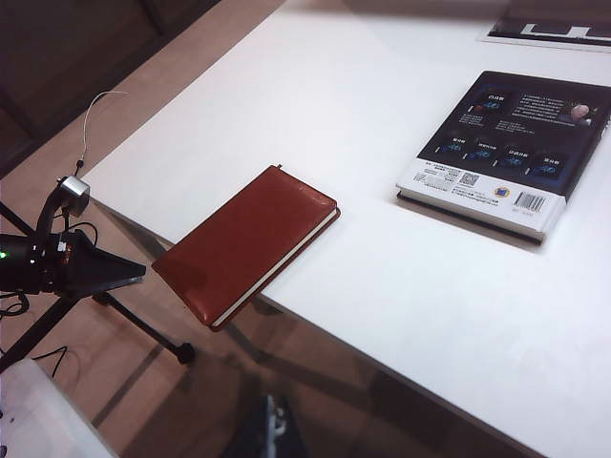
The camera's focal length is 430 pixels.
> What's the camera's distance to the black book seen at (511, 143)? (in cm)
~52.6 centimetres.
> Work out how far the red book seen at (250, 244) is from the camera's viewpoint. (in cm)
~54.7 centimetres.
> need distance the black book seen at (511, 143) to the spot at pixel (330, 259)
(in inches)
~10.2 inches.
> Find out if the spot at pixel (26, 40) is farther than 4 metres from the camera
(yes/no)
No.
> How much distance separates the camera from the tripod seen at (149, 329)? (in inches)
~54.5 inches.
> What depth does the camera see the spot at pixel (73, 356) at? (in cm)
~153.9 centimetres.
